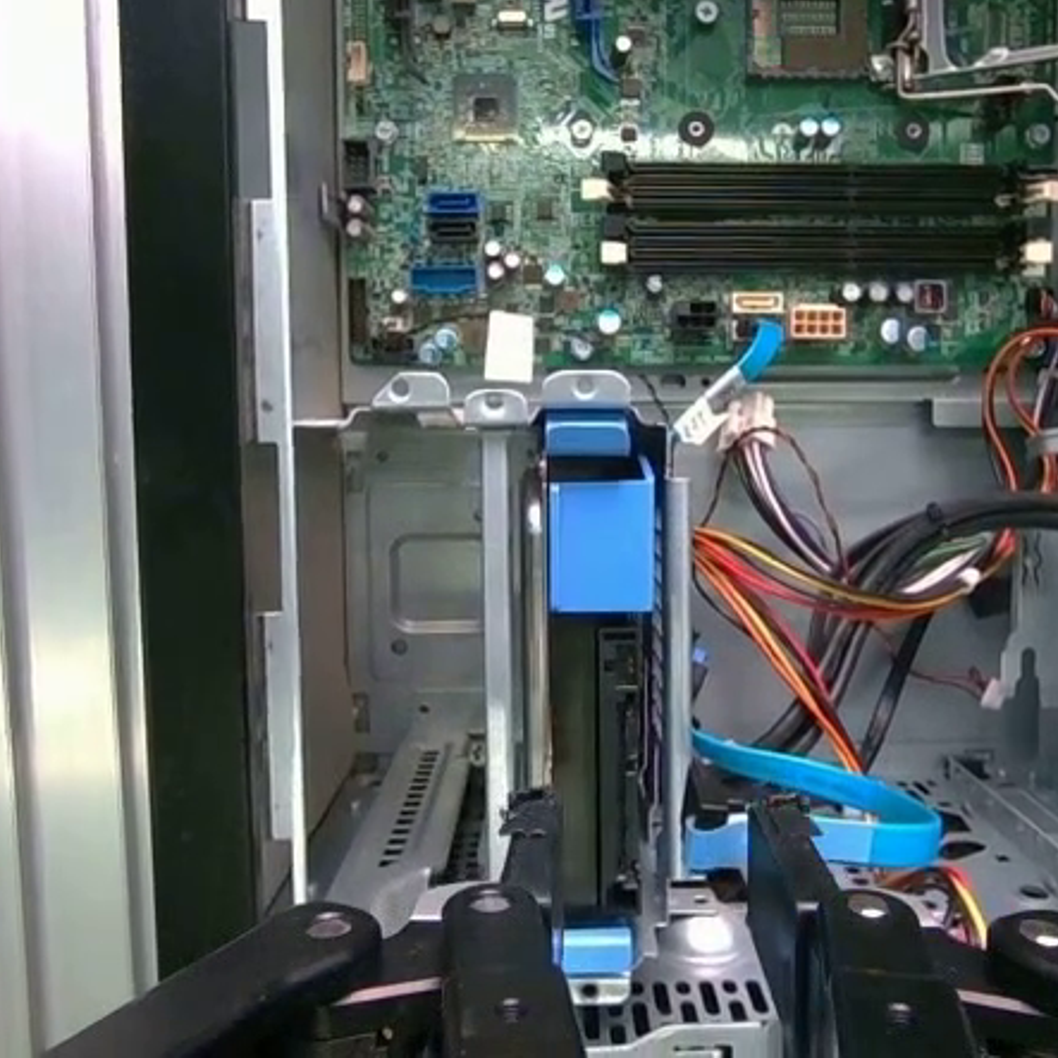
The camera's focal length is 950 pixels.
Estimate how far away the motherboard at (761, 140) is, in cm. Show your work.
Actual size ≈ 24.1 cm
Edges: (345, 140), (1054, 140)
Size in the image = 1054 - 345 = 709 px
Depth = focal length × actual size / size in the image = 950 × 24.1 / 709 = 32.3 cm
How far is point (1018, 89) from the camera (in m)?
0.311
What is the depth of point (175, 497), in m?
0.169
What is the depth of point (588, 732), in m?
0.196
